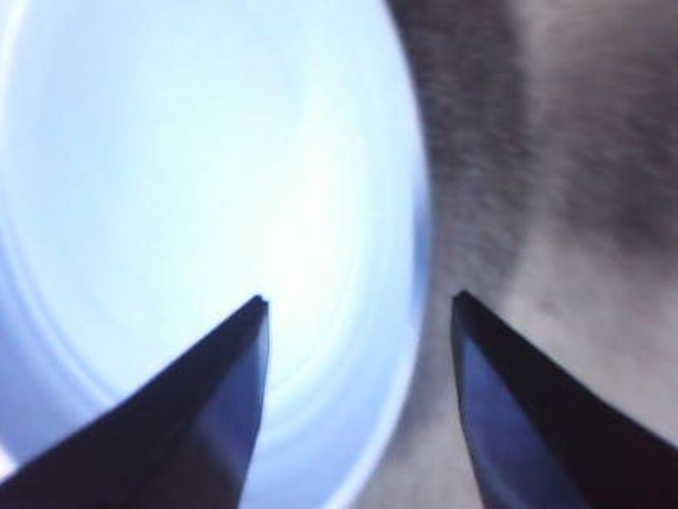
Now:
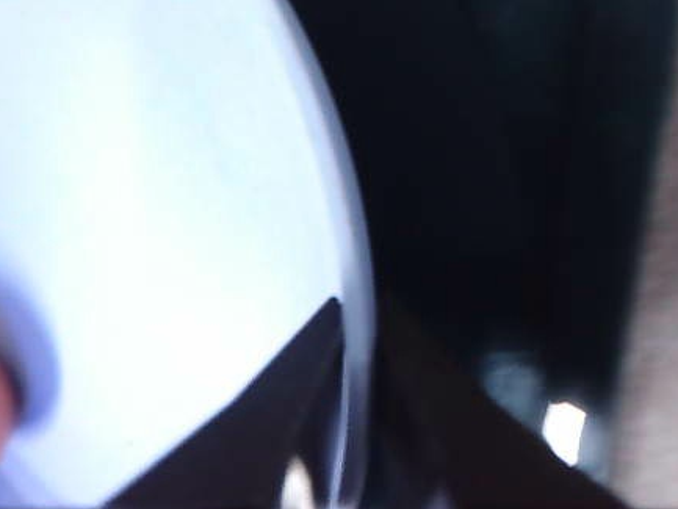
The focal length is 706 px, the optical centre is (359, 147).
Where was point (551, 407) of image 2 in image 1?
out of view
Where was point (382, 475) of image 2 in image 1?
on the gripper
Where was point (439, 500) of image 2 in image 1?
on the gripper
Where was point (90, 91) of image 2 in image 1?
out of view
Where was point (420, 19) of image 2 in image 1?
out of view
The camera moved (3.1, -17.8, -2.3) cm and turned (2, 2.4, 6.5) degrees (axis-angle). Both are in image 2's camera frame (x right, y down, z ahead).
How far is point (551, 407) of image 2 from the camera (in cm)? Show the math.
Same point in image 1: out of view, so can't triangulate
Estimated depth ~ 11.7 cm
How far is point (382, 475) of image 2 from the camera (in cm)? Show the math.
Same point in image 1: it moves with the camera, so can't triangulate
Estimated depth ~ 10.7 cm
